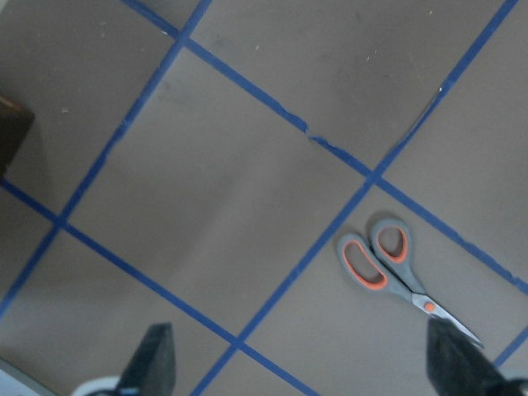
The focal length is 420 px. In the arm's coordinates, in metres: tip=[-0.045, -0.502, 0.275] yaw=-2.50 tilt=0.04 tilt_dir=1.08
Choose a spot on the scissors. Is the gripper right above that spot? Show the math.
Scissors: at (397, 279)
Where the gripper would land: (289, 204)
Offset right in the image ≈ 0.113 m
Offset up in the image ≈ -0.082 m
Image right, in the arm's axes = (cos(yaw), sin(yaw)) = (cos(-2.50), sin(-2.50)) = (-0.801, -0.598)
Image up, in the arm's axes = (-sin(yaw), cos(yaw)) = (0.598, -0.801)
Move = offset right × image right + offset up × image up = 0.113 × (-0.801, -0.598) + (-0.082) × (0.598, -0.801) = (-0.140, -0.002) m
Target = tip + move = (-0.045, -0.502) + (-0.140, -0.002) = (-0.185, -0.504) m
Distance to move = √((-0.140)² + (-0.002)²) = 0.140 m
Lined up (within 0.02 m)? 0.140 ≥ 0.02, so no
